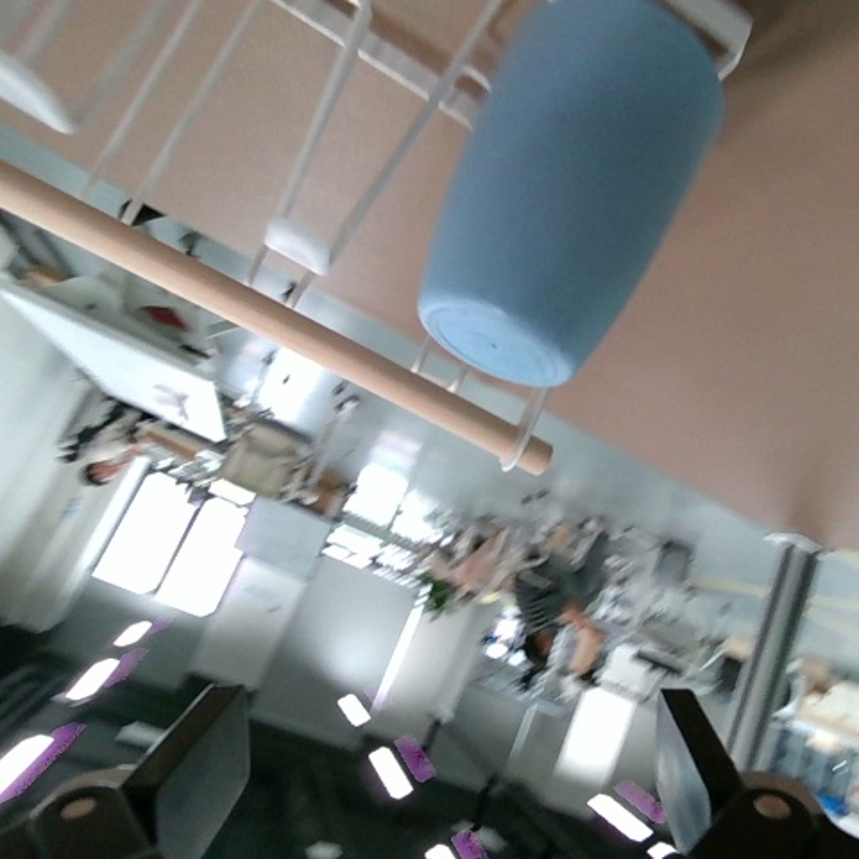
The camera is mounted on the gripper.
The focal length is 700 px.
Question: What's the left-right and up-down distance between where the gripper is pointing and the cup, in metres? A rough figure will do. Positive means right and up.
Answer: [0.03, 0.14]

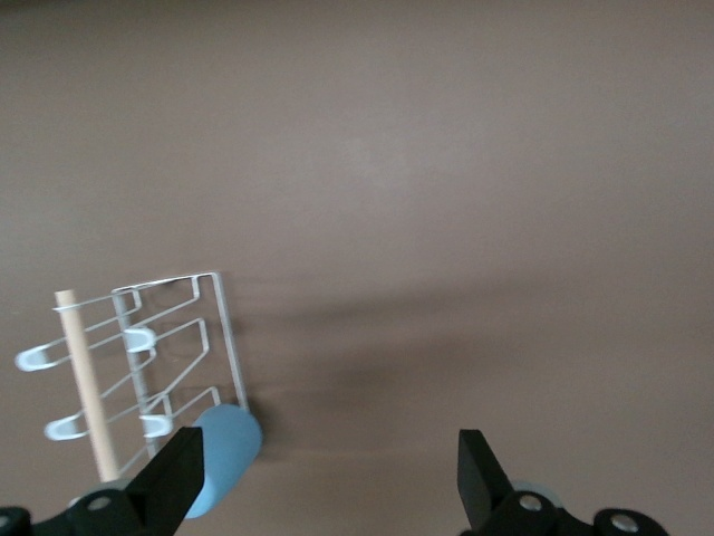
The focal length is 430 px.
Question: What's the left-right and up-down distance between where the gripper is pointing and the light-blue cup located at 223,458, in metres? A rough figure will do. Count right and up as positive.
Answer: [-0.13, -0.15]

